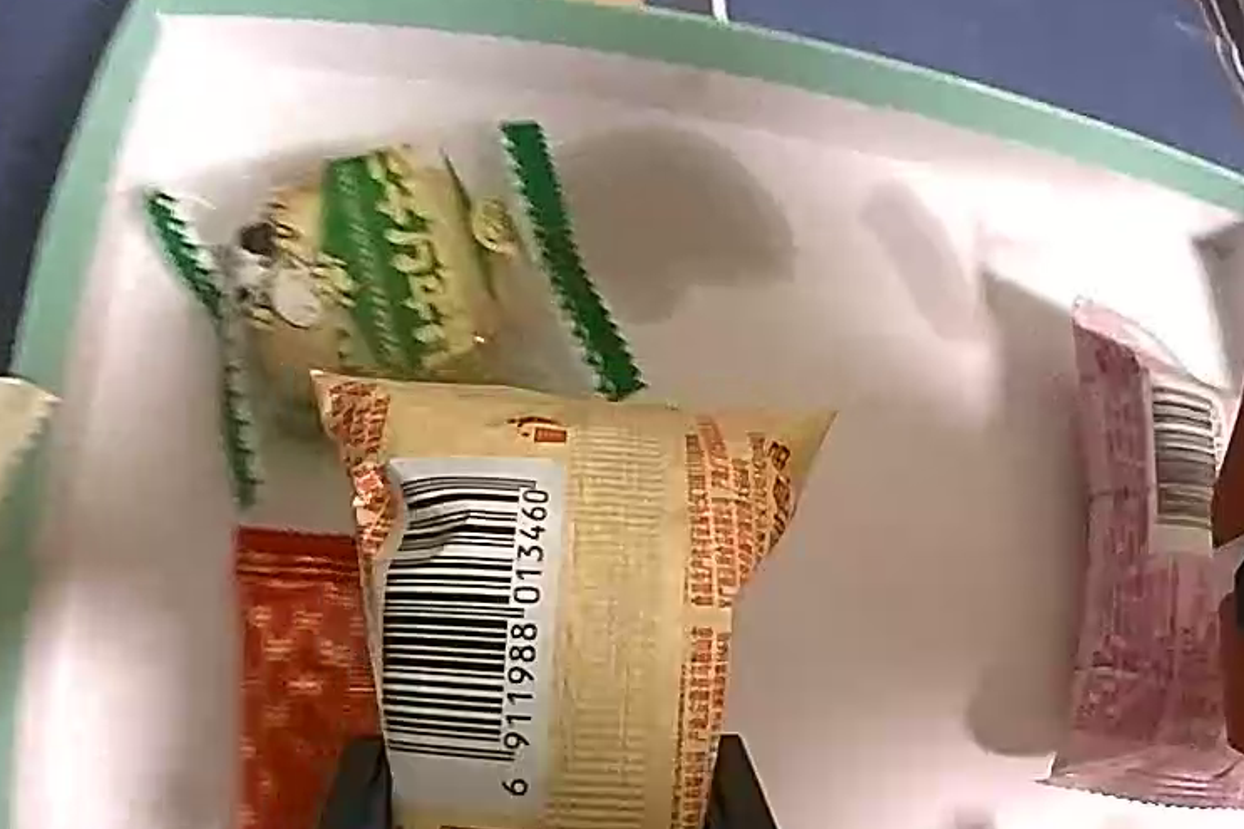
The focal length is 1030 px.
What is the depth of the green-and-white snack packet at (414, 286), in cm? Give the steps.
Physical span ≈ 6.7 cm
Endpoints: (219, 342), (574, 242)
Span in pixels = sqrt((574 - 219)^2 + (342 - 242)^2) = 369 px
Distance = focal length * physical span / span in pixels = 1030 * 6.7 / 369 = 18.7 cm
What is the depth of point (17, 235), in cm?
18.8
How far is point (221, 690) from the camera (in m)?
0.172
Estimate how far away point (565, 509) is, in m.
0.107
